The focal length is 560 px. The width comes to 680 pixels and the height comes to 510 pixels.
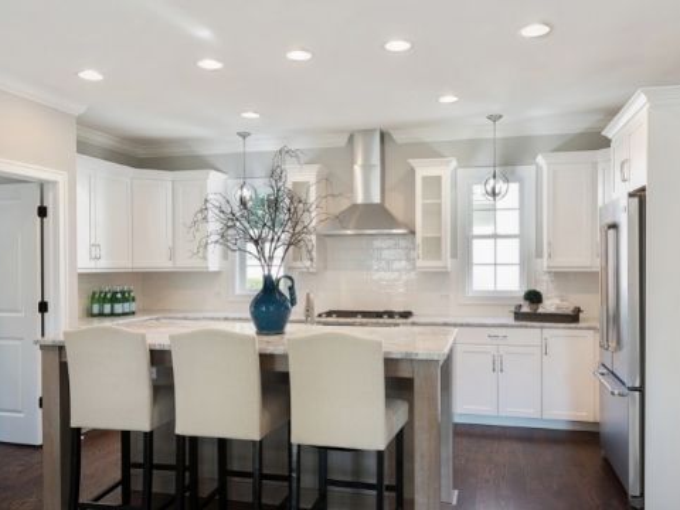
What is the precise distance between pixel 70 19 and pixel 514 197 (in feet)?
12.7

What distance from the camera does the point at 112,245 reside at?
532 cm

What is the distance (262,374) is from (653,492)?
2276mm

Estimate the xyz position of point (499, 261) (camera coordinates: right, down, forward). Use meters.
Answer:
(1.51, 0.06, 5.26)

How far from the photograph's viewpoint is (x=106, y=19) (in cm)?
291

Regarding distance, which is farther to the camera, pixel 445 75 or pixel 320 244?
pixel 320 244

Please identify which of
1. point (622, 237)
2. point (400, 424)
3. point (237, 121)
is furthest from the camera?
point (237, 121)

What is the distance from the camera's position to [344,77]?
380cm

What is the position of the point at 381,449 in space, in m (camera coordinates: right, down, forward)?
(0.19, 0.89, 2.56)

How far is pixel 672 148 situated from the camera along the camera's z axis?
9.88 feet

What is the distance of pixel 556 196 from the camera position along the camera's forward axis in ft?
15.8

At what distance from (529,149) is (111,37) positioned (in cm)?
365

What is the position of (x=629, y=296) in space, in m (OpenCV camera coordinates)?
(1.66, 0.24, 3.17)

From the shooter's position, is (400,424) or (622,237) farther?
(622,237)

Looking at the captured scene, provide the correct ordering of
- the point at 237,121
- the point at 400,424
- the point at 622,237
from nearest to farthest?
the point at 400,424
the point at 622,237
the point at 237,121

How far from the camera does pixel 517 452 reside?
418 centimetres

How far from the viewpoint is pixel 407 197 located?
17.8ft

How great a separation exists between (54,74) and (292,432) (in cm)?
286

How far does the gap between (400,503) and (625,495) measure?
1.49m

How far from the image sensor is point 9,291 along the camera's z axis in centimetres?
441

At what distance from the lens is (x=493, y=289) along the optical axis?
5.27m

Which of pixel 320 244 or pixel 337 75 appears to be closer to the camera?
pixel 337 75

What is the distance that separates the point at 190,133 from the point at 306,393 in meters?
3.72
